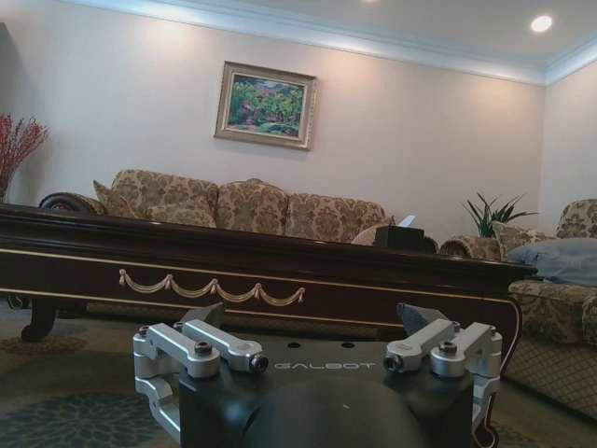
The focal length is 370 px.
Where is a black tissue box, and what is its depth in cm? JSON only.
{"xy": [393, 237], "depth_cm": 114.8}
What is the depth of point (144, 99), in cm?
294.1
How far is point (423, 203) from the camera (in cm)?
317.4
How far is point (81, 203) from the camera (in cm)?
197.4
